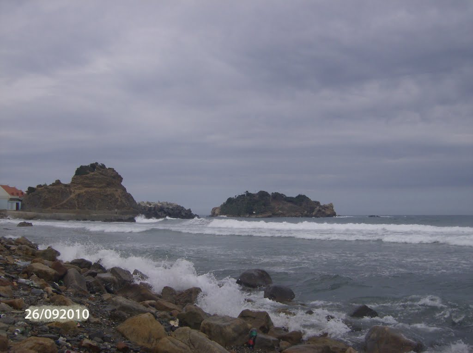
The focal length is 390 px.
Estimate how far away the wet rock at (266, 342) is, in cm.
627.3
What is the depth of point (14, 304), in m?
5.746
